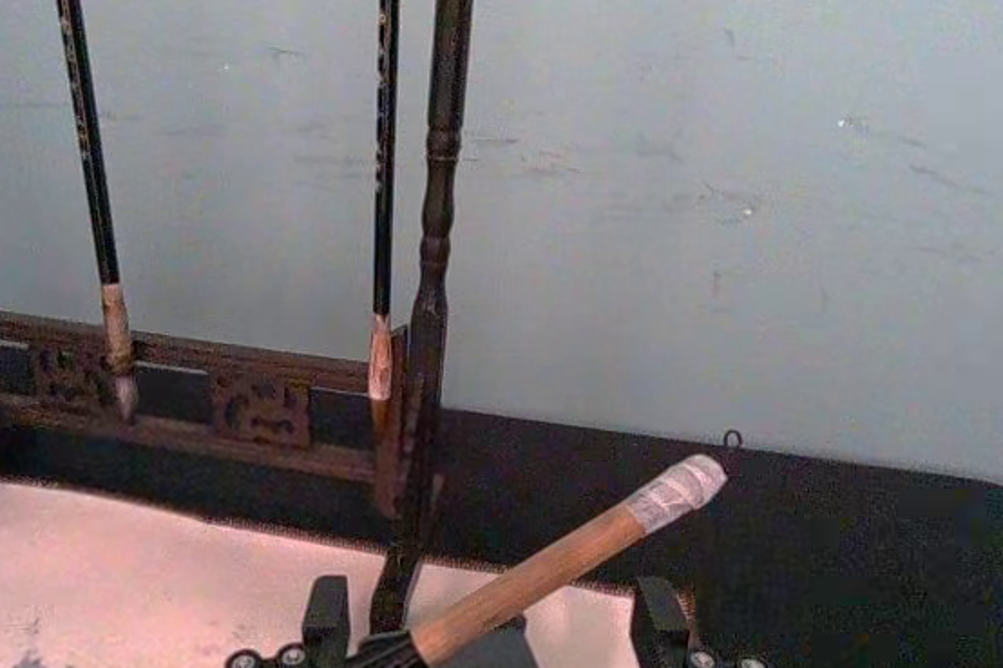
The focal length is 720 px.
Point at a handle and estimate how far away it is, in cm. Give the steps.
Position in the image: (687, 486)
Opposite edges: (417, 648), (720, 466)
Size in pixels = sqrt((720 - 417)^2 + (648 - 466)^2) = 353 px
Actual size ≈ 11.4 cm
Depth = focal length * actual size / size in pixels = 720 * 11.4 / 353 = 23.3 cm
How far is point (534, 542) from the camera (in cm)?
37.6
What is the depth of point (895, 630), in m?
0.331
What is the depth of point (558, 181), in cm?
42.0
